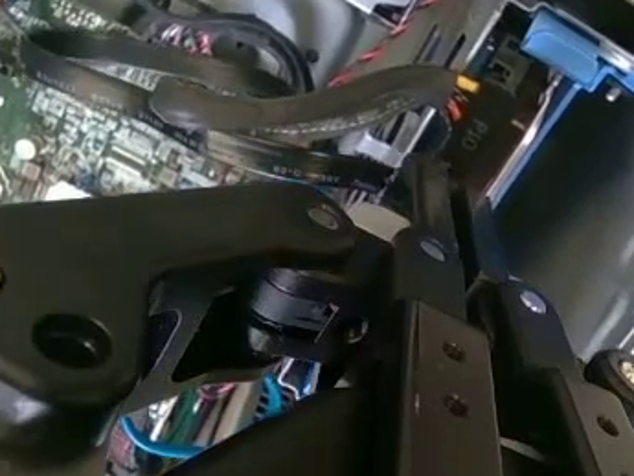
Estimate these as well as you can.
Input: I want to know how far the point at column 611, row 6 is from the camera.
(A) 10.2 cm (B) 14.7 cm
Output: B
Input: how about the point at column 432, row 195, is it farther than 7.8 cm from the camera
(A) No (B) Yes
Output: B
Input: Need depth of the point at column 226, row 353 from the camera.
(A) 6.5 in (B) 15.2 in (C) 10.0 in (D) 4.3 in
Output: D
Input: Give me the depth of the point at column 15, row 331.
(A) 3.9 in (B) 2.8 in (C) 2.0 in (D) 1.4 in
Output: B
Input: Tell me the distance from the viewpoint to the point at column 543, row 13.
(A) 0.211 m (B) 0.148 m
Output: B
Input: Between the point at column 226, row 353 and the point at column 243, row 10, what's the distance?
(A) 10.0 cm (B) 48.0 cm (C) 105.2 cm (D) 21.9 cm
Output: D
